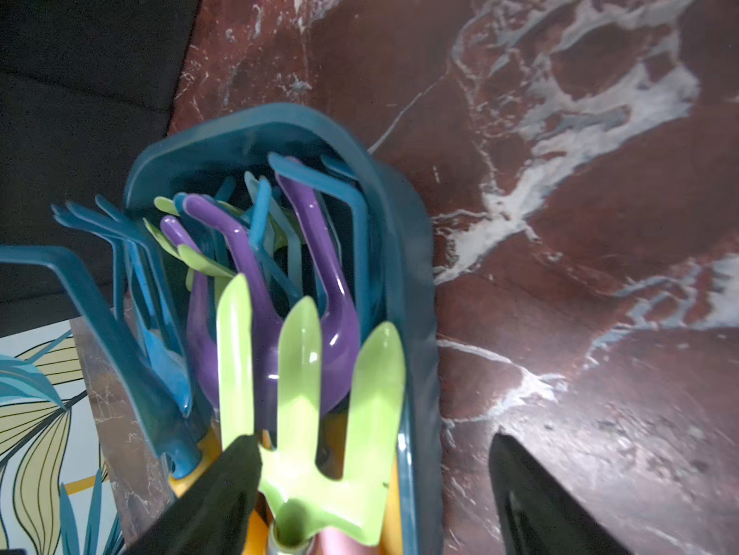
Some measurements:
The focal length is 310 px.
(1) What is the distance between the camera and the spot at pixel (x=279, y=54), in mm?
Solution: Approx. 175 mm
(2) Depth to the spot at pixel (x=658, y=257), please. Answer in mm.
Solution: Approx. 109 mm
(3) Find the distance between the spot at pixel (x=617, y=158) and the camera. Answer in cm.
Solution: Approx. 11.0 cm
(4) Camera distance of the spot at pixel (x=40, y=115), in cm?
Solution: Approx. 17.6 cm
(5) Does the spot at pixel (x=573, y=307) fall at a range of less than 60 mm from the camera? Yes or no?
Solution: No
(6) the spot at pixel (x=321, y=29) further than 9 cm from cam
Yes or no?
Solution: Yes
